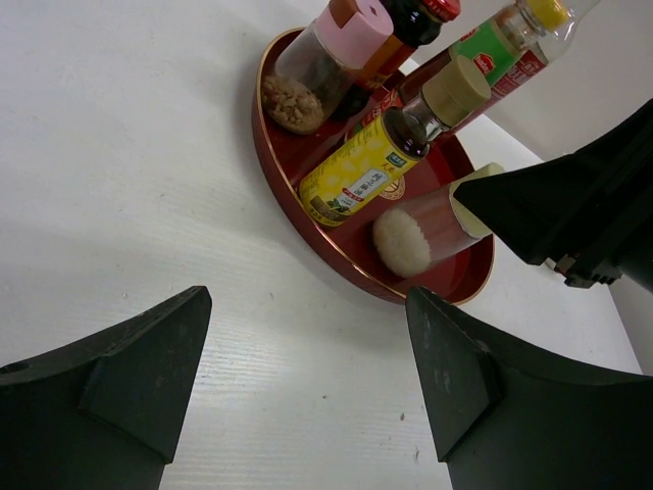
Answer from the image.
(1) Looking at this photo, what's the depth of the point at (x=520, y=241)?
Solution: About 237mm.
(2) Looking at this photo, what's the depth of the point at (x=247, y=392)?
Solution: About 226mm.
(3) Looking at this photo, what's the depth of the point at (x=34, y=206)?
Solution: About 198mm.
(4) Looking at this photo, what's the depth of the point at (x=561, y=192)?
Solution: About 226mm.
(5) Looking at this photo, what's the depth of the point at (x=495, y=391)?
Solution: About 73mm.
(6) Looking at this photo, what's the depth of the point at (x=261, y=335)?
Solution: About 246mm.
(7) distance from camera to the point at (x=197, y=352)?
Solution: About 135mm.
